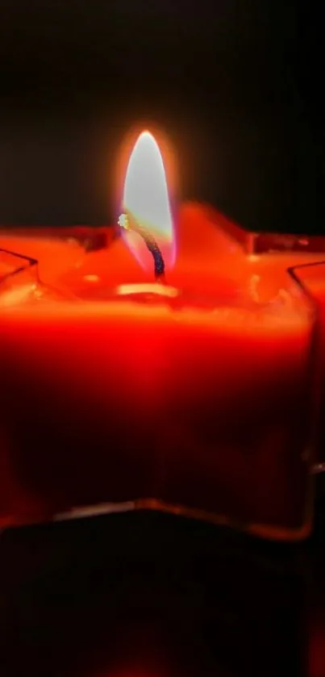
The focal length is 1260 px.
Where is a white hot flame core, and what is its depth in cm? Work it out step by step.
Position in the image: (147, 200)
Opposite edges: (143, 132), (151, 268)
Size in pixels = sqrt((151 - 143)^2 + (268 - 132)^2) = 136 px
Actual size ≈ 1.8 cm
Depth = focal length * actual size / size in pixels = 1260 * 1.8 / 136 = 16.7 cm
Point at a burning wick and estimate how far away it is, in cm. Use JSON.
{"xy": [148, 244], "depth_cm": 16.3}
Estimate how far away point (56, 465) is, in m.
0.16
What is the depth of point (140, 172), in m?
0.17
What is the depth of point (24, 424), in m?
0.16
